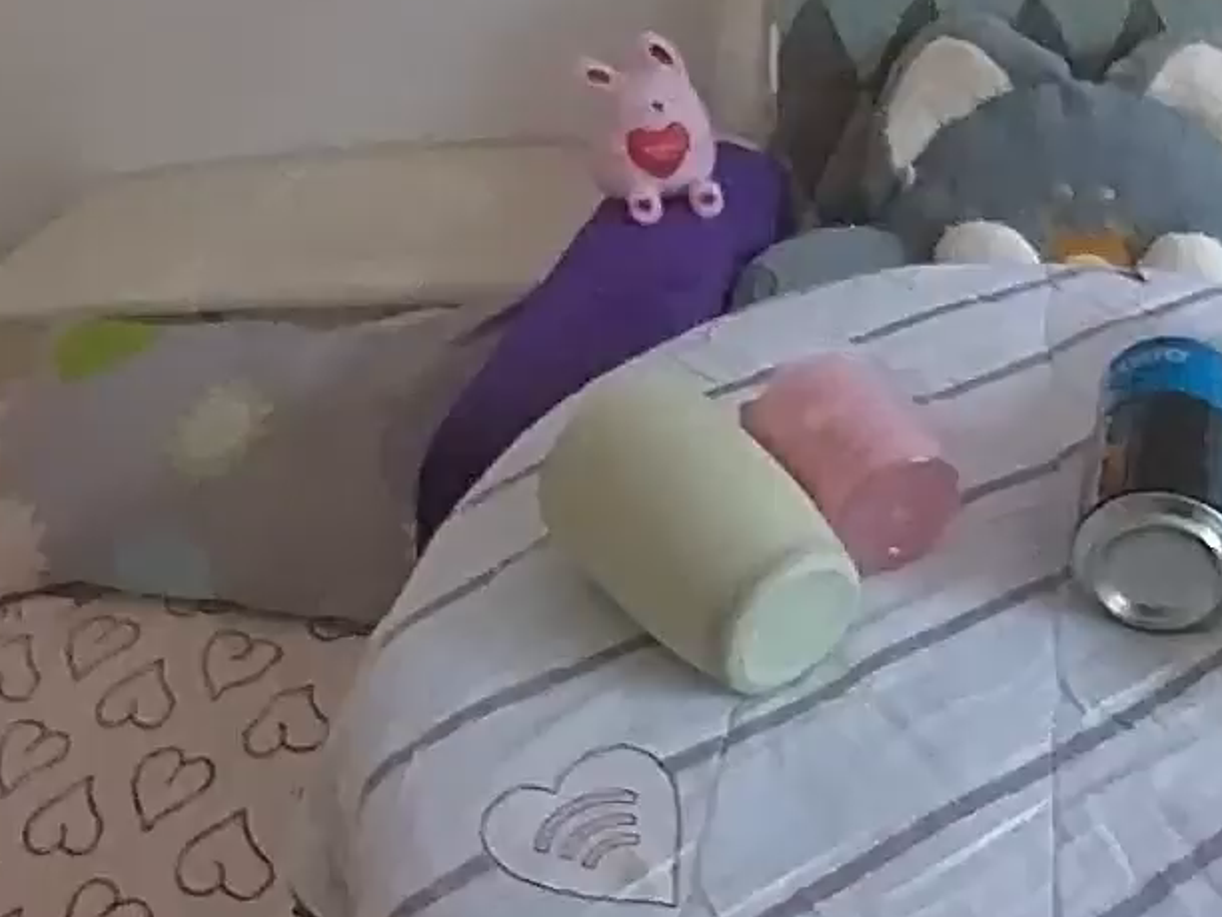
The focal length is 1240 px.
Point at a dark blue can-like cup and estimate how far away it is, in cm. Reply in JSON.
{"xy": [1167, 478], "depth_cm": 40.5}
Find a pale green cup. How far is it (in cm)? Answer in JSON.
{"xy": [697, 538], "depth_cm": 40.1}
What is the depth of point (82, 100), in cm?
158.6
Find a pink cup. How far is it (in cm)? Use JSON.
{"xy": [857, 458], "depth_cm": 44.2}
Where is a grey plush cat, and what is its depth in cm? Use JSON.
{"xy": [1087, 158], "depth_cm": 101.3}
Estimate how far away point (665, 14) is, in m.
1.358
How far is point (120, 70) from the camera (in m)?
1.541
